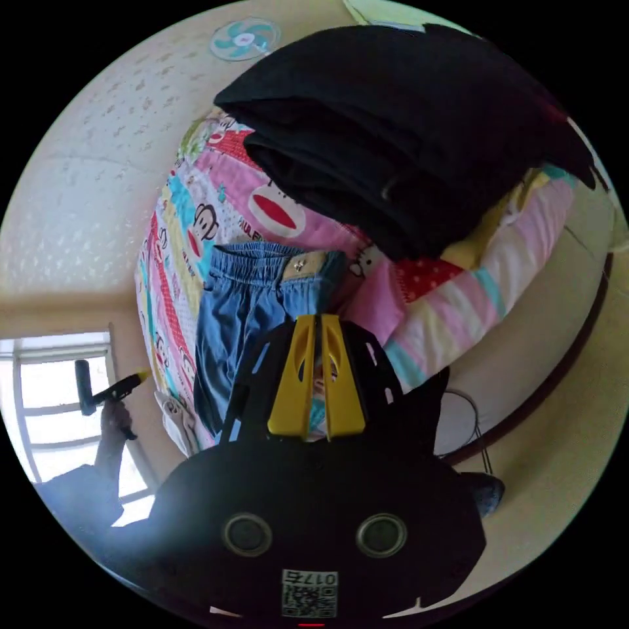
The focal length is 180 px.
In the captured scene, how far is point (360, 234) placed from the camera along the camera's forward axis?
0.706ft

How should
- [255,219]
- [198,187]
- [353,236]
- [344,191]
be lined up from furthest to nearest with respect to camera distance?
1. [198,187]
2. [255,219]
3. [353,236]
4. [344,191]

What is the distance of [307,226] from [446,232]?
197 millimetres

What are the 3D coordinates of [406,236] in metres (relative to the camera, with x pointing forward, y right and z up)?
(0.145, 0.085, 0.076)

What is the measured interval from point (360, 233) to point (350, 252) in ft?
0.09

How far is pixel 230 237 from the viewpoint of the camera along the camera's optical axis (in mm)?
364

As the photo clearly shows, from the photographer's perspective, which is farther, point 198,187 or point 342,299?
point 198,187

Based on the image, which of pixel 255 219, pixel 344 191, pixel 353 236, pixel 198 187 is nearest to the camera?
pixel 344 191

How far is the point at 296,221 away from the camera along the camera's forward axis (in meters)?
0.27

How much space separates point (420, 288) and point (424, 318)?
0.109 ft

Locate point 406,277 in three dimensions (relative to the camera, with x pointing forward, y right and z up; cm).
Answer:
(18.8, 10.4, 4.8)

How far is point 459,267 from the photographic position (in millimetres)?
161

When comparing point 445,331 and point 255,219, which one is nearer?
point 445,331

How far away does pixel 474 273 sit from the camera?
155 mm

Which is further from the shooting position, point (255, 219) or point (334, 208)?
point (255, 219)

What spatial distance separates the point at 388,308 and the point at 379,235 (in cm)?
7.9

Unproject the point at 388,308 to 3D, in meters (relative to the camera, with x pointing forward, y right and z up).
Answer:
(0.194, 0.083, 0.013)

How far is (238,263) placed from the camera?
311mm

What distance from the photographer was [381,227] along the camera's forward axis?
0.502ft

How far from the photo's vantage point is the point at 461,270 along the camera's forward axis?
0.16 metres

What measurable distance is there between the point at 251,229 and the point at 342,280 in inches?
8.85

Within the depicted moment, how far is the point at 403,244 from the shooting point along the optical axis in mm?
152

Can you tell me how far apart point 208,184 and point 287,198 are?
15.74 inches
